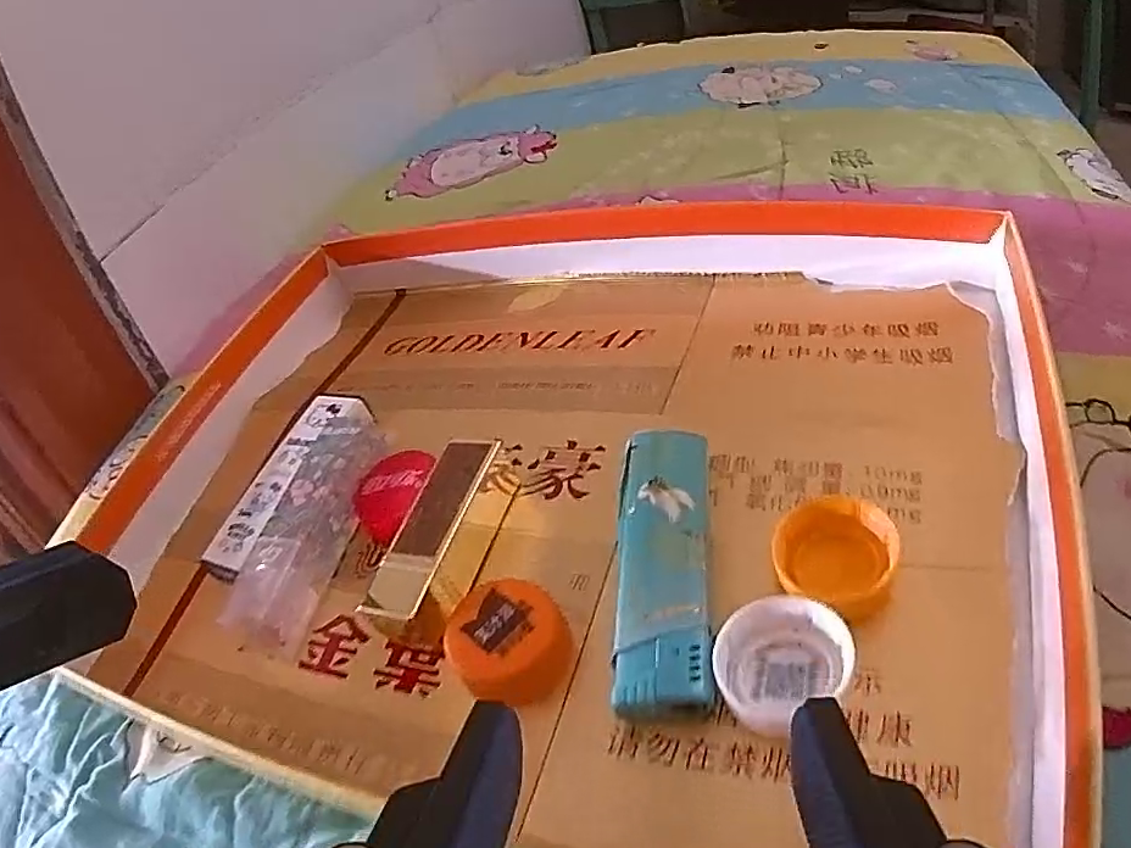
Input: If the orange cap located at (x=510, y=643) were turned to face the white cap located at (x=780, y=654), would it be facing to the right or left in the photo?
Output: right
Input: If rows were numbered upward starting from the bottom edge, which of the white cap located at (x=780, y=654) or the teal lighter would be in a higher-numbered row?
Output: the teal lighter
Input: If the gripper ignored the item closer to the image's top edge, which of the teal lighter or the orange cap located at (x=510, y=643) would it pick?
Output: the orange cap
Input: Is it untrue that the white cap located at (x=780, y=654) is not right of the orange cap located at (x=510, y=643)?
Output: yes
